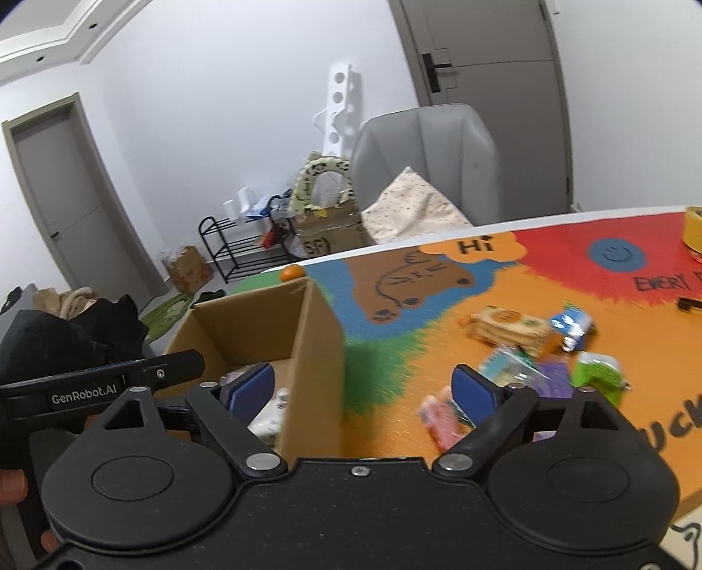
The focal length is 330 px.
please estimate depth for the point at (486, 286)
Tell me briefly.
About 39.0 cm.

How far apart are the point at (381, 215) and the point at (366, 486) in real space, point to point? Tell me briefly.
approx 97.5 cm

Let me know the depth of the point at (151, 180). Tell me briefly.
Somewhere near 211.2 cm.

